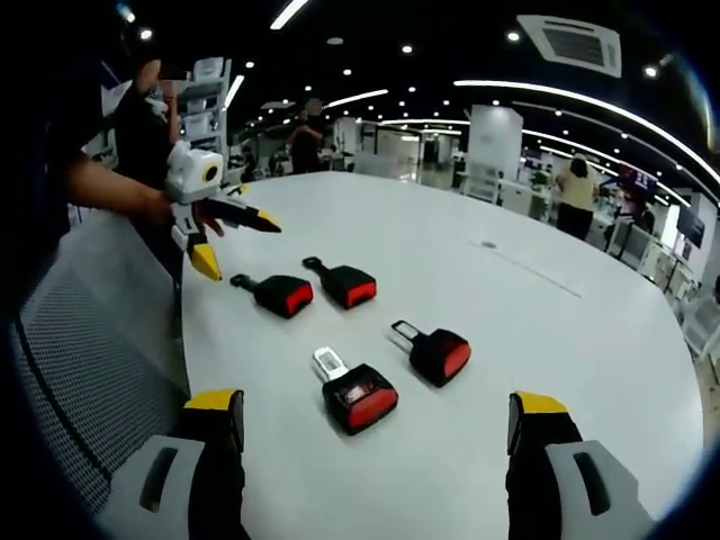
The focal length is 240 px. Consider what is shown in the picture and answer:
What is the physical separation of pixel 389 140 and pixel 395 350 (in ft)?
19.756

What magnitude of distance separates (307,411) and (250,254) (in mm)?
349

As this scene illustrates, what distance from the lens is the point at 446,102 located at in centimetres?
416.6

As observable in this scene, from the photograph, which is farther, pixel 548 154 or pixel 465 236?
pixel 548 154

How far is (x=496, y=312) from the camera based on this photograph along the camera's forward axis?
0.998 ft

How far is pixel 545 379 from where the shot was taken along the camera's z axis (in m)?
0.198

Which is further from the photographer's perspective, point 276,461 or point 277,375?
point 277,375

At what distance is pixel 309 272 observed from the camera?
37.7 cm

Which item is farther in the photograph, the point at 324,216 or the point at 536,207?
the point at 536,207

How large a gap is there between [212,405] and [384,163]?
1697mm

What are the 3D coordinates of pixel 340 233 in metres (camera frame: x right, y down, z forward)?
(-0.062, -0.104, 0.533)

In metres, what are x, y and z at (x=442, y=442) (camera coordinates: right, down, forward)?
(0.061, 0.133, 0.154)

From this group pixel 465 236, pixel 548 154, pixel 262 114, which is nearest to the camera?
pixel 465 236

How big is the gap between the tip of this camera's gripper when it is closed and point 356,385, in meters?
0.056

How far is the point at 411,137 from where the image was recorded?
16.662ft

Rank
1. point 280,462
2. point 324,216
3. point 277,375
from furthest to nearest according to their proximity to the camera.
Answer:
1. point 324,216
2. point 277,375
3. point 280,462

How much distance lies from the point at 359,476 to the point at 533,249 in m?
0.667

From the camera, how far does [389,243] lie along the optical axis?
0.494 m

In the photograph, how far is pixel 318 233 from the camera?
0.533m

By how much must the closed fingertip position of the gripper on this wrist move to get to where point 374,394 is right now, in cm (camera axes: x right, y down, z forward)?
(0.1, 2.7, 4.4)

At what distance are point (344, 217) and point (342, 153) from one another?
16.850ft

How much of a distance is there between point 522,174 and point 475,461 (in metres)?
5.017

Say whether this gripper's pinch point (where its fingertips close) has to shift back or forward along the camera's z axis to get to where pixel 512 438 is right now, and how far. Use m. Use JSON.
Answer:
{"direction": "back", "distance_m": 0.057}

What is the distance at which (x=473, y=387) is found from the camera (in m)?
0.201

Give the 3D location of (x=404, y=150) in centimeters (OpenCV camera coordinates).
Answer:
(90.0, -317.2, 521.9)

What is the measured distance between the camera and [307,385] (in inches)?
7.92

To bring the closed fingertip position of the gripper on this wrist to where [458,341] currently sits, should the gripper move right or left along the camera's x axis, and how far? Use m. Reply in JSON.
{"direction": "right", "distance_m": 0.084}
